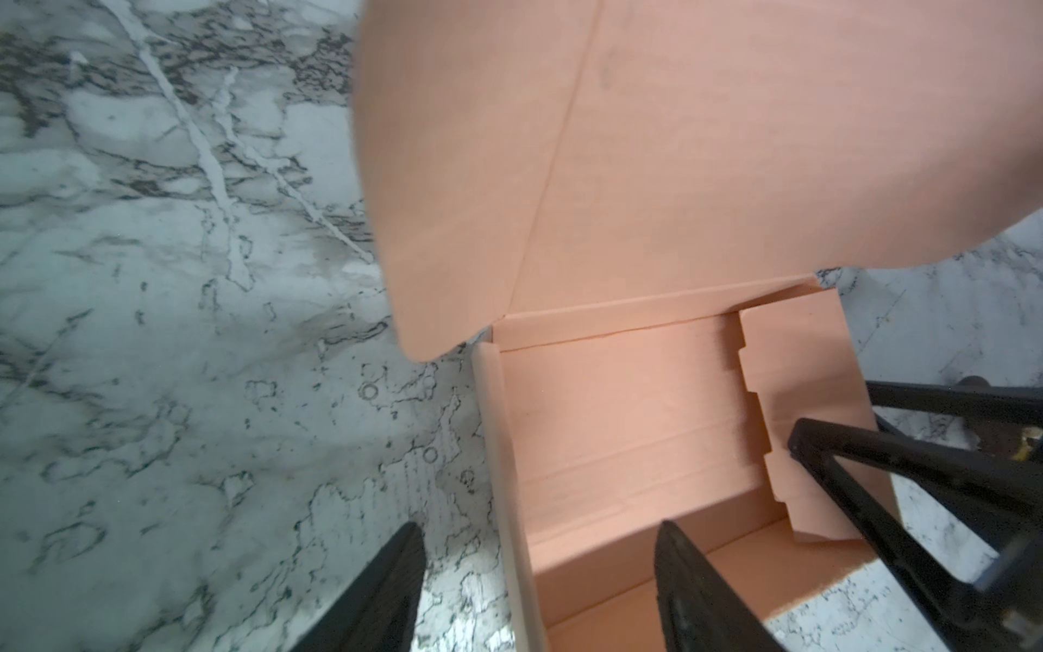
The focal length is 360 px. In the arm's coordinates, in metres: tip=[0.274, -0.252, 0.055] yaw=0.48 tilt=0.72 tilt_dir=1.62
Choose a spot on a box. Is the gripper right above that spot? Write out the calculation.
Box: pixel (620, 424)
Going straight down, the gripper lands at: (491, 495)
Offset right in the picture ≈ 0.054 m
Offset up in the picture ≈ 0.024 m
Picture right, in the arm's axes = (cos(yaw), sin(yaw)) = (cos(0.48), sin(0.48)) = (0.887, 0.462)
Picture up, in the arm's axes = (-sin(yaw), cos(yaw)) = (-0.462, 0.887)
Move = offset right × picture right + offset up × picture up = 0.054 × (0.887, 0.462) + 0.024 × (-0.462, 0.887) = (0.037, 0.046) m
Goal = tip + move = (0.274, -0.252) + (0.037, 0.046) = (0.311, -0.206) m
Distance to move = √(0.037² + 0.046²) = 0.059 m
Lined up (within 0.02 m)? 0.059 ≥ 0.02, so no
